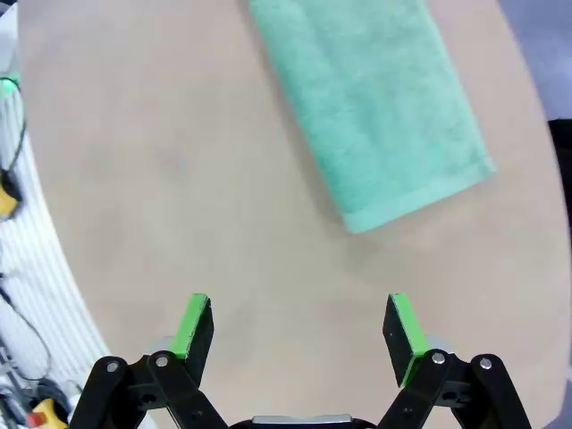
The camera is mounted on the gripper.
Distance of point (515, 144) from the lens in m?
roughly 0.278 m
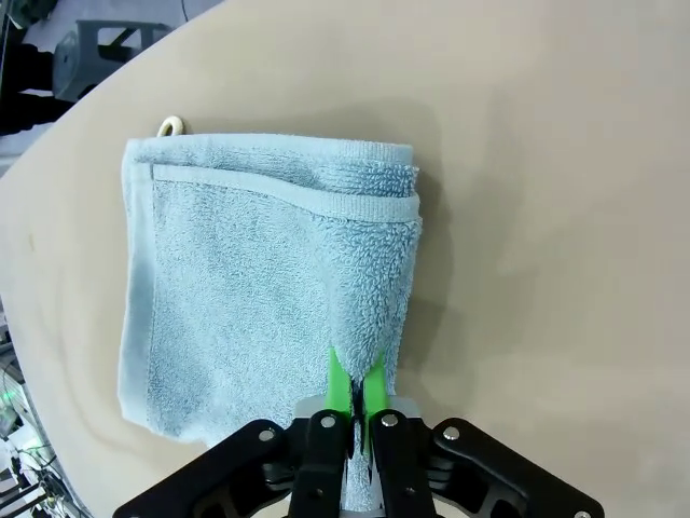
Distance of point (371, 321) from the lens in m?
roughly 0.129 m
